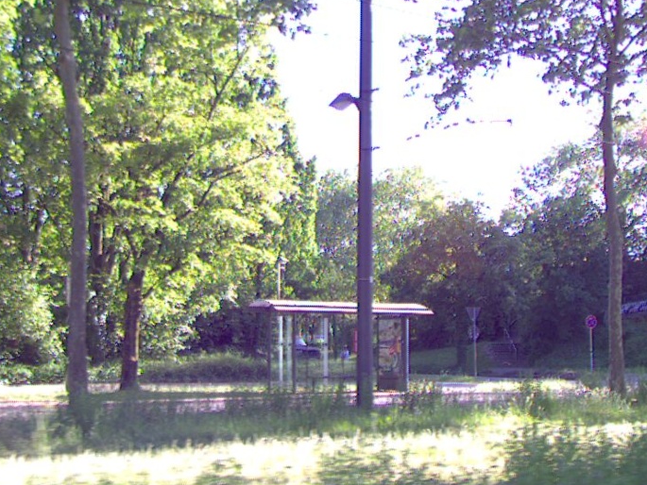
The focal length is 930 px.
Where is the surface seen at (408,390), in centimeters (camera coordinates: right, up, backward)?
(155, -261, -1701)

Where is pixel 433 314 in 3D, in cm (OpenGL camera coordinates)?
(658, -427, -5651)

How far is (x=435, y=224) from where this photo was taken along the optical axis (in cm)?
5717

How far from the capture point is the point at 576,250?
6088 cm

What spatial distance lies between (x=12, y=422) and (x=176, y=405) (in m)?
2.80

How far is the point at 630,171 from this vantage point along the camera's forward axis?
211 feet

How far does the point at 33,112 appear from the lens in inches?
905

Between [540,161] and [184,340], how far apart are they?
3830cm

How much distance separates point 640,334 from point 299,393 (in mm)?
45233

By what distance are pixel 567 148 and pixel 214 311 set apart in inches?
1509

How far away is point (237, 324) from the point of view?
4028cm

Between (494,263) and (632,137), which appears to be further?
(632,137)

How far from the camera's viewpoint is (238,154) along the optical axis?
94.0ft

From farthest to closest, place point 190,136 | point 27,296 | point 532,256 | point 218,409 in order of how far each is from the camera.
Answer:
point 532,256 > point 27,296 > point 190,136 > point 218,409

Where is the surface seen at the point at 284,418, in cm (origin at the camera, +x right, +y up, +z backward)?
(-59, -255, -1381)

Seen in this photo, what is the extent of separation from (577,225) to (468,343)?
33.2ft

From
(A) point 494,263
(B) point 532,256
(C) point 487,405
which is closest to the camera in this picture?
(C) point 487,405

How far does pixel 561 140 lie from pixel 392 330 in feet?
150

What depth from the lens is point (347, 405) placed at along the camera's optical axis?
1658 centimetres

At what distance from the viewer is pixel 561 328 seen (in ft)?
200

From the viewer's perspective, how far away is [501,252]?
50164mm

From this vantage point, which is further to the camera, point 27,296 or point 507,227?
point 507,227

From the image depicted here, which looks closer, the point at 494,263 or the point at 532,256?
the point at 494,263
